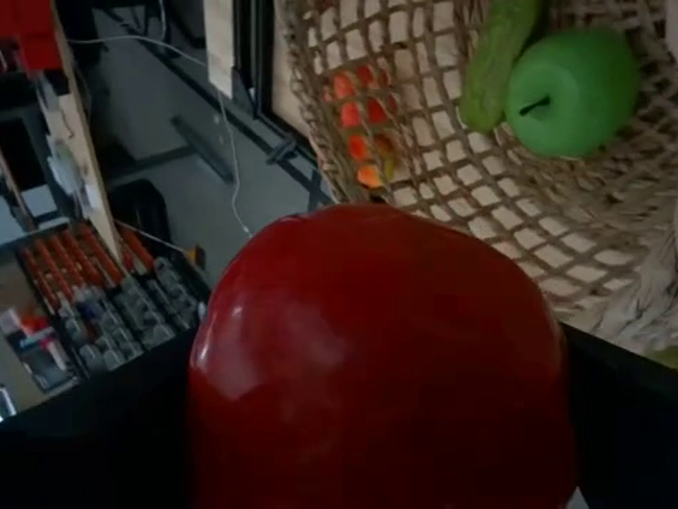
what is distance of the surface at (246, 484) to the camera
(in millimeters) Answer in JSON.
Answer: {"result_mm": 70}
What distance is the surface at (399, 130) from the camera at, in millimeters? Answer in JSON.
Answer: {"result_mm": 365}
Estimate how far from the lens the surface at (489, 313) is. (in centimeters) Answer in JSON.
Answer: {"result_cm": 7.4}
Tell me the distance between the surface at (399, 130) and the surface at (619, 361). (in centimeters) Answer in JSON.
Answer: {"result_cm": 31.0}
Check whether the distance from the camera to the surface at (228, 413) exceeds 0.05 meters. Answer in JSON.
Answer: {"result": true}
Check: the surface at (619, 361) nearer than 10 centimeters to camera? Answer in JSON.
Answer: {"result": true}
